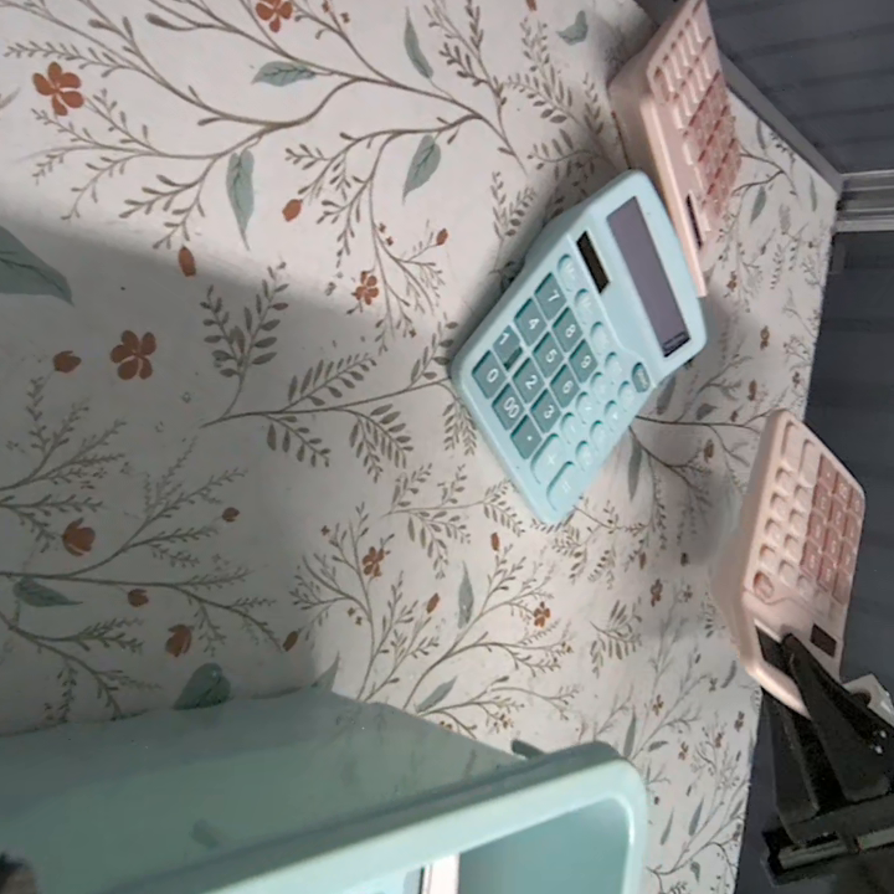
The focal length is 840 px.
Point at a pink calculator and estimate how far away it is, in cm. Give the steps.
Position in the image: (782, 579)
Edge pixels: (769, 692), (805, 426)
Apparent span = √((805 − 769)² + (692 − 426)²) = 268 px
Actual span ≈ 13.5 cm
Distance = focal length × actual span / apparent span = 840 × 13.5 / 268 = 42.3 cm
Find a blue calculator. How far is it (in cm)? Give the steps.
Position in the image: (591, 330)
Edge pixels: (495, 448), (672, 227)
Apparent span = √((672 − 495)² + (448 − 227)²) = 283 px
Actual span ≈ 15.0 cm
Distance = focal length × actual span / apparent span = 840 × 15.0 / 283 = 44.5 cm
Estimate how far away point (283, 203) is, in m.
0.32
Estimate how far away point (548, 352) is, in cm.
41.8
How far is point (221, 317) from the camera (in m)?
0.31
